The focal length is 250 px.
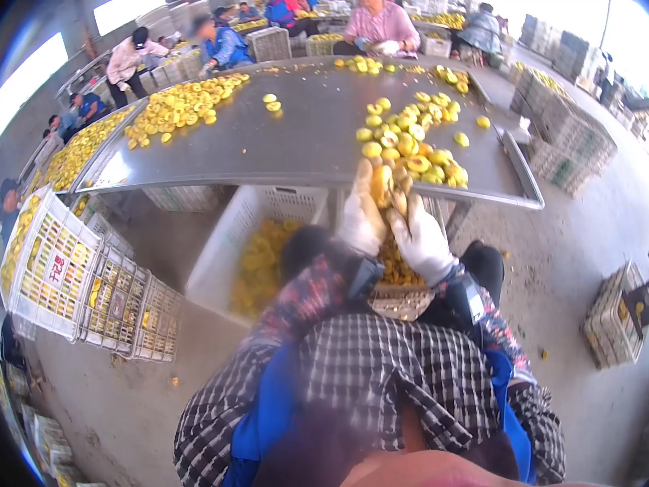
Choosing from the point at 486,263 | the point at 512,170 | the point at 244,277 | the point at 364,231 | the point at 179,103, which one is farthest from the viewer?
the point at 179,103

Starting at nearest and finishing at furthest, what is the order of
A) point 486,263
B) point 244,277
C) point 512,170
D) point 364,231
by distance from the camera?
point 364,231, point 486,263, point 512,170, point 244,277

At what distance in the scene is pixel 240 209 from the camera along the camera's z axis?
0.96 m

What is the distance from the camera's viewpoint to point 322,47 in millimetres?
2234

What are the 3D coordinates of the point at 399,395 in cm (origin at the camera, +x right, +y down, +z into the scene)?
(6.7, 14.3, 19.4)

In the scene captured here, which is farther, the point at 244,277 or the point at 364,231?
the point at 244,277

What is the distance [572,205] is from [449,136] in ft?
3.70

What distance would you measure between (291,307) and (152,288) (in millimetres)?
815

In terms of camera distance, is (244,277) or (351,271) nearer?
(351,271)

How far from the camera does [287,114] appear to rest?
3.112 feet

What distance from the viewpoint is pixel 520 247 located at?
93.3 centimetres

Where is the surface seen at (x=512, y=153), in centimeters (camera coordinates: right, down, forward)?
(70.4, -35.2, 70.0)

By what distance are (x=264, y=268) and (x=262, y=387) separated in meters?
0.81

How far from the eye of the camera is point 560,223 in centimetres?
94.3

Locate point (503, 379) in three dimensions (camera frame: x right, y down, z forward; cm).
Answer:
(20.3, 15.8, 19.9)

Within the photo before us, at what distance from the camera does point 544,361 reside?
2.145ft

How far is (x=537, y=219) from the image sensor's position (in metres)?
0.99

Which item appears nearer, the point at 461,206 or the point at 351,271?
the point at 351,271

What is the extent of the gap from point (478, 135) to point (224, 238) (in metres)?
1.08

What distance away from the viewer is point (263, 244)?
102.9 centimetres

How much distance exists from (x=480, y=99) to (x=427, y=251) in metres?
1.16

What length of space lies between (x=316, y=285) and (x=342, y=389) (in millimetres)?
183

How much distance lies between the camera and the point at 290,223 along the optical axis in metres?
1.10
